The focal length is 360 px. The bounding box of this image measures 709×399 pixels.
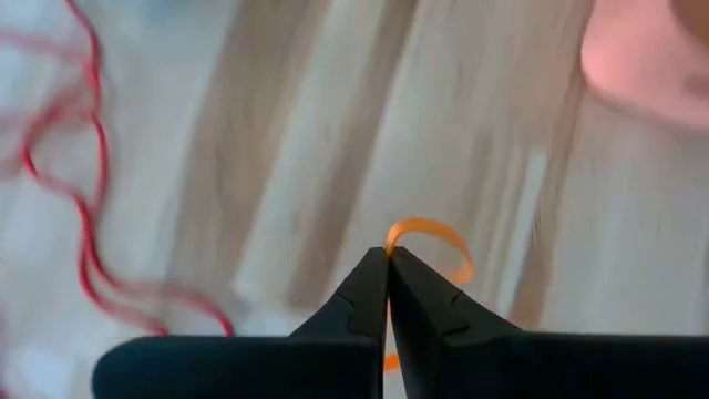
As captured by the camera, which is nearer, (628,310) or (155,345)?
(155,345)

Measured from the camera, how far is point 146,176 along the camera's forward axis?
169 millimetres

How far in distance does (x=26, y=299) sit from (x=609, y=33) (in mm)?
292

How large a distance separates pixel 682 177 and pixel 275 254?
0.214 meters

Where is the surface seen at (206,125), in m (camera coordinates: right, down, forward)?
(-0.073, -0.037, 0.173)

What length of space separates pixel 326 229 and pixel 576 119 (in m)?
0.142

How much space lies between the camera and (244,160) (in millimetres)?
173

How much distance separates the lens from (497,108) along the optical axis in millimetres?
183

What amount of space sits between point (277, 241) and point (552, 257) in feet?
0.448

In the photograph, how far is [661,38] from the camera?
0.441ft

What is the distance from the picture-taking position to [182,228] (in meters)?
0.168

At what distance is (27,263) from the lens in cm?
16.3

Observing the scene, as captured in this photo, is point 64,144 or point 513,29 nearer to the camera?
point 64,144

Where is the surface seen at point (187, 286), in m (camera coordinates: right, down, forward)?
(-0.079, 0.039, 0.167)

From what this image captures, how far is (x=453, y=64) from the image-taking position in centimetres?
18.4

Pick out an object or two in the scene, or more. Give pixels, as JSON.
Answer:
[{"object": "orange rubber band", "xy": [431, 237]}]

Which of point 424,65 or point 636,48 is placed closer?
point 636,48

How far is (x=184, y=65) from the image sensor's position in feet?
0.572
